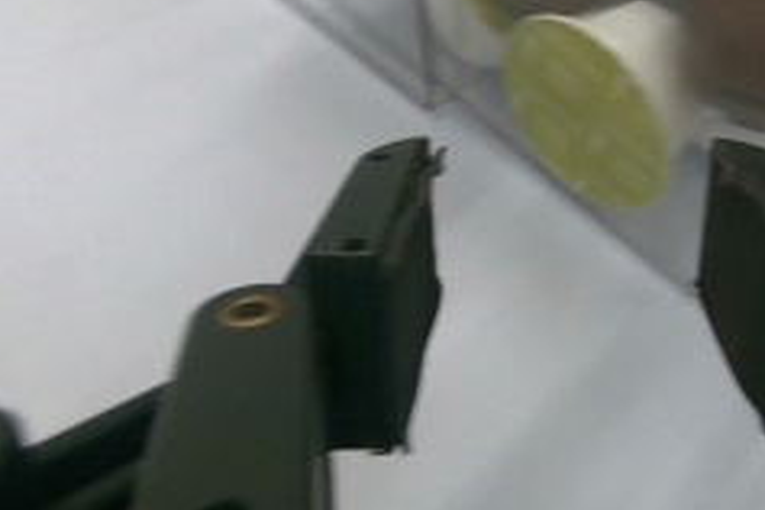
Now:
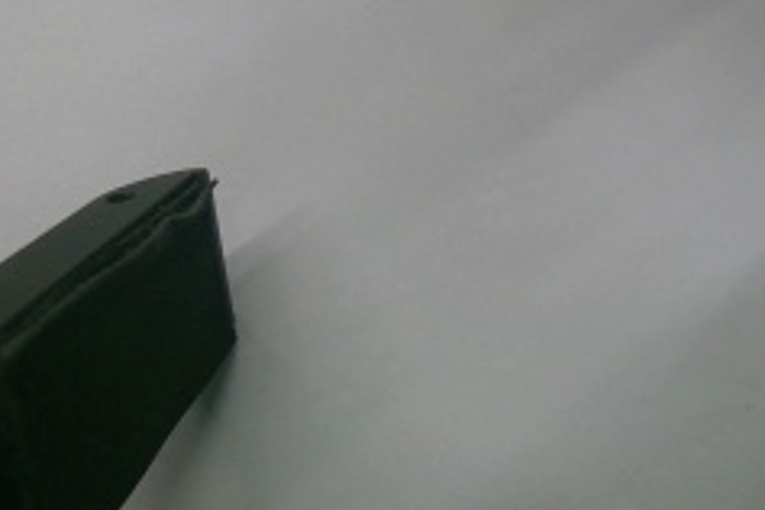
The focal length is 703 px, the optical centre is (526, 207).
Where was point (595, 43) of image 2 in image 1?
hidden
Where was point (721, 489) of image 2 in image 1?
[463, 503]
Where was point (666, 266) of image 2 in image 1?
[432, 374]
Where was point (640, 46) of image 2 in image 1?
hidden
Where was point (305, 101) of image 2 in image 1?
[207, 295]
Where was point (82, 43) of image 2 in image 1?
[59, 270]
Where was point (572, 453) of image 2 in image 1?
[374, 493]
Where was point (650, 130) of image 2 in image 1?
hidden
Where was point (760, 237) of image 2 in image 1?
[489, 351]
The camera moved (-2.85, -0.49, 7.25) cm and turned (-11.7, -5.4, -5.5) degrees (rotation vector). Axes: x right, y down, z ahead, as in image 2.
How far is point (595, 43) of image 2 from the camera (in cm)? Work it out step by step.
In image 1: hidden, so can't triangulate
Depth ≈ 11.6 cm
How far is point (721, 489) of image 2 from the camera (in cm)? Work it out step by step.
In image 1: (463, 503)
Lens distortion: small
With the camera's turn undone = (463, 503) rotated by (11.7, 5.4, 5.5) degrees = (512, 341)
Shift in x = 512 - 721 = -209 px
Pixels from centre = 512 - 526 = -14 px
Depth = (focal length · move right - pixels from centre · move ahead) / shift = (703 · (-2.85) - (-14) · 7.25) / (-209) = (-2003.55 - (-101.5)) / (-209) = -1902.05 / (-209) = 9.1 cm
